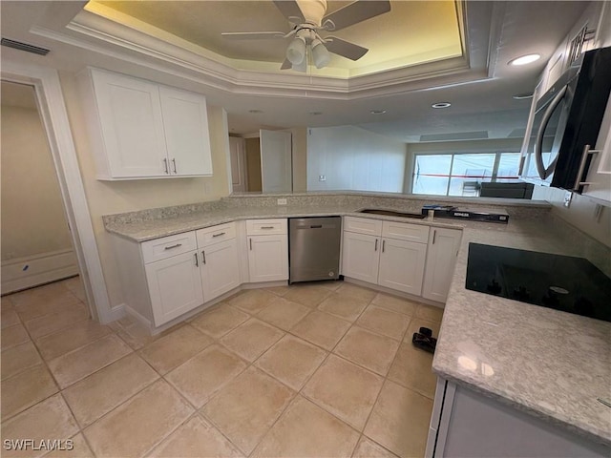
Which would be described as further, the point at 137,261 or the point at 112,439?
the point at 137,261

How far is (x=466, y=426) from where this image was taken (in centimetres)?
69

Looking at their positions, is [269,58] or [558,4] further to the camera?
[269,58]

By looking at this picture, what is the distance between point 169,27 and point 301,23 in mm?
1121

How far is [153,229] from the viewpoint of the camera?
208 centimetres

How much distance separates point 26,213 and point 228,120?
107 inches

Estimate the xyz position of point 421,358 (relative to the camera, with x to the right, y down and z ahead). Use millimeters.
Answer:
(868, 968, 1854)

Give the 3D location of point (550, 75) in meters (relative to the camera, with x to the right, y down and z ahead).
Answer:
(1.42, -0.89, 1.43)

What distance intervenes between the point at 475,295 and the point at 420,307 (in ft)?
5.44

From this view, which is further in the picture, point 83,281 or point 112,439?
point 83,281

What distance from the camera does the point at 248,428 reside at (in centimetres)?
137

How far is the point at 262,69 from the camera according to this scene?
2.48 m

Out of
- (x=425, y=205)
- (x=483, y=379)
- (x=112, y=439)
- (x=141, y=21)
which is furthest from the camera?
(x=425, y=205)

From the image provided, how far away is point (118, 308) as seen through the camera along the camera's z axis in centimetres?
236

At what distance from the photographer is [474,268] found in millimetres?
1262

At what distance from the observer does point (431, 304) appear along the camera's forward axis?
254cm

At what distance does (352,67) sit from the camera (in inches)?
102

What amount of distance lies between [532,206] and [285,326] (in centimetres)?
254

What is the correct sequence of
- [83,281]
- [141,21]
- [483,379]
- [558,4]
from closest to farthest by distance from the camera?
1. [483,379]
2. [558,4]
3. [141,21]
4. [83,281]

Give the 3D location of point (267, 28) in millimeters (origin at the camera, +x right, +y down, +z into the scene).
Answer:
(-290, -1547, 1909)

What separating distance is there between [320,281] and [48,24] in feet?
9.58

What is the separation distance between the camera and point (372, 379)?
66.2 inches

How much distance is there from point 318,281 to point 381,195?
4.37 feet
